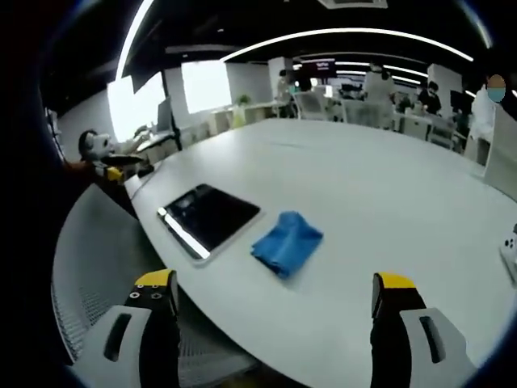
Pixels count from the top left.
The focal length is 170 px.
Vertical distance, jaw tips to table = 8.6cm
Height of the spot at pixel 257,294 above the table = 0.0cm
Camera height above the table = 20.4cm
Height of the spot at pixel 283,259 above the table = 2.7cm
